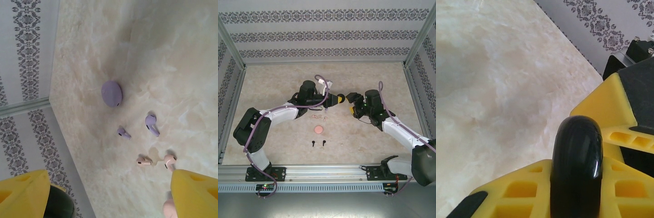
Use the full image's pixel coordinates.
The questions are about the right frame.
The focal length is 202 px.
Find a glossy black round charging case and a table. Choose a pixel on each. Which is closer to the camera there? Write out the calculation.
Glossy black round charging case: pixel (577, 161), depth ≈ 7.1 cm
Table: pixel (474, 74), depth ≈ 30.3 cm
Comparison: 7.1 < 30.3
Closer: glossy black round charging case
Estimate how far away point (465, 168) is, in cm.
22.8
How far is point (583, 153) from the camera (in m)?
0.07
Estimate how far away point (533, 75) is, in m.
0.39
